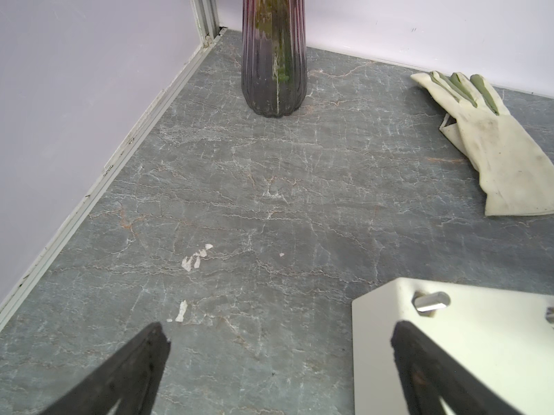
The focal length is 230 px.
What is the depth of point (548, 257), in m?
0.270
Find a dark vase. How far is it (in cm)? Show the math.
Pixel: (274, 74)
Endpoints: (242, 58), (305, 58)
Apparent span = 305 - 242 = 63 px
Physical span: about 8.8 cm
Distance from the camera = focal length * physical span / apparent span = 230 * 8.8 / 63 = 32.1 cm
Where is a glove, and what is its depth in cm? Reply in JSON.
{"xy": [524, 185], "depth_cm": 30.5}
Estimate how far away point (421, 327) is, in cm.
14.0
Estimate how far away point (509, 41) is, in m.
0.376
